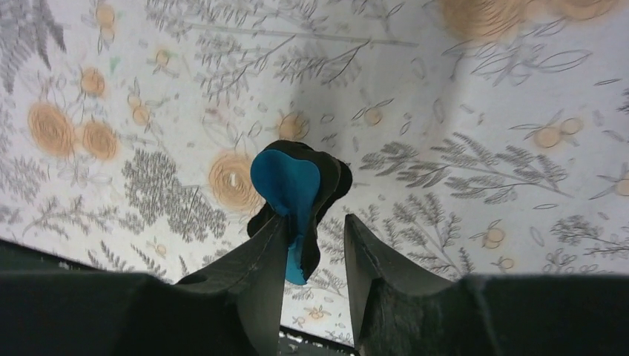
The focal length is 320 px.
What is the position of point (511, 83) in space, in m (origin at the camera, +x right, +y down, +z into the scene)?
(0.096, -0.049, 0.158)

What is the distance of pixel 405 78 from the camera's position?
0.168 metres

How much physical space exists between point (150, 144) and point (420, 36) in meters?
0.181

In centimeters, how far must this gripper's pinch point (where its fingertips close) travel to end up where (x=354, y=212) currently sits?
5.6

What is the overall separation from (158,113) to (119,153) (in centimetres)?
4.8

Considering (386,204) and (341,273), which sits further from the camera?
(341,273)

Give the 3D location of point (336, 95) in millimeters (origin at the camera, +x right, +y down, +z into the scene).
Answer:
(11, -48, 179)

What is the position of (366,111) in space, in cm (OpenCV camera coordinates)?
(2.7, -3.9, 17.8)

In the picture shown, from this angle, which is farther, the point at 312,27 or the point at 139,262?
the point at 139,262

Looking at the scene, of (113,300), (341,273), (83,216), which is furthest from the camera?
(83,216)

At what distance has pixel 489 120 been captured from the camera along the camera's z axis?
16.6 centimetres

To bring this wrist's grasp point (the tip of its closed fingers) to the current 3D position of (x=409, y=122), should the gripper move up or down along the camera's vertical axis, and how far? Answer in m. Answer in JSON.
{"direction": "up", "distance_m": 0.050}

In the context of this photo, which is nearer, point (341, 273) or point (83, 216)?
point (341, 273)

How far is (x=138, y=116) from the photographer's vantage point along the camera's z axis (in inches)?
8.32

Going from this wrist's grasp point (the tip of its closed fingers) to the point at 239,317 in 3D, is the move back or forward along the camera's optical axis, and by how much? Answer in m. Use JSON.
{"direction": "back", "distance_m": 0.094}

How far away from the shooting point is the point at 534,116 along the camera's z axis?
16.1 cm

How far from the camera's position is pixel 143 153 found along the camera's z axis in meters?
0.221

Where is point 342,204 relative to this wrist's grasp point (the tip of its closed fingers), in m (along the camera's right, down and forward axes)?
(0.016, -0.003, 0.051)

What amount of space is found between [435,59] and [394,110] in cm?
3.2

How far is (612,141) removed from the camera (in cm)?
15.7

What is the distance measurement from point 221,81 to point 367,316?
6.46 inches

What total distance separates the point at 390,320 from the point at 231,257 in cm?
5.4

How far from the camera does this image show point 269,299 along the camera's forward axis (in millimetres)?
89

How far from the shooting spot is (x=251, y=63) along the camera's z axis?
18.3cm

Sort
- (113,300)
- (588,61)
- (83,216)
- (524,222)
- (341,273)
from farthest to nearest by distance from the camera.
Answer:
(83,216)
(341,273)
(524,222)
(588,61)
(113,300)

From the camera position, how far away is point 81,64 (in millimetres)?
208

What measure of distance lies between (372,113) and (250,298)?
13.6 cm
